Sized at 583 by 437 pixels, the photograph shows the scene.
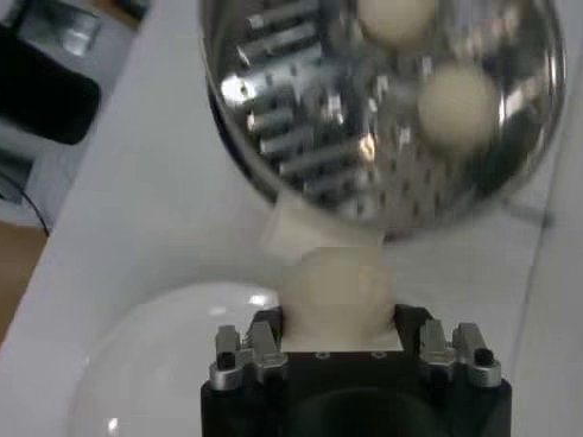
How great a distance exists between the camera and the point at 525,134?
0.316 meters

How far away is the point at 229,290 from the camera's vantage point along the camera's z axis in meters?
0.449

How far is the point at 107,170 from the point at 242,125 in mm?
218

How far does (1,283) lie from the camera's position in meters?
1.105

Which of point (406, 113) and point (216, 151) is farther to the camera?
point (216, 151)

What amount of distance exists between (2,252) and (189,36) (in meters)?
0.948

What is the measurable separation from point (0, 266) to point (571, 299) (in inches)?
51.37

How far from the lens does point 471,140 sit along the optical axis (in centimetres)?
33.6

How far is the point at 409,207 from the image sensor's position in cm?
35.4

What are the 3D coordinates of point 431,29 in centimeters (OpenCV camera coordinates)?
(13.8, -18.7, 37.7)

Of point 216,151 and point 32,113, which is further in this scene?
point 32,113

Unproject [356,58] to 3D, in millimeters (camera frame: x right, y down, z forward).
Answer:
(61, -149, 364)

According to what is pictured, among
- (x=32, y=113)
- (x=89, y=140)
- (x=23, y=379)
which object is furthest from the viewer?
(x=89, y=140)

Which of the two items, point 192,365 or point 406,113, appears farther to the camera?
point 192,365

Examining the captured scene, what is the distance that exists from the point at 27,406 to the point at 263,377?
417 millimetres

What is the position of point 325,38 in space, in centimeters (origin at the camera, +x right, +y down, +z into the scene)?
(3.2, -16.7, 36.4)

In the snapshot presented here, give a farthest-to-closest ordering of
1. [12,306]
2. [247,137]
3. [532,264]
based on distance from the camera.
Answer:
[12,306]
[532,264]
[247,137]

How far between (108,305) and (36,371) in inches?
3.83

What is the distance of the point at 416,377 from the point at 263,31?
32.2 cm

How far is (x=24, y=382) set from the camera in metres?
0.436

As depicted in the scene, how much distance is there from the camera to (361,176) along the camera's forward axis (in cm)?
35.3

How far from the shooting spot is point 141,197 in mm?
475

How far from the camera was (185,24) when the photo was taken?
51.0cm
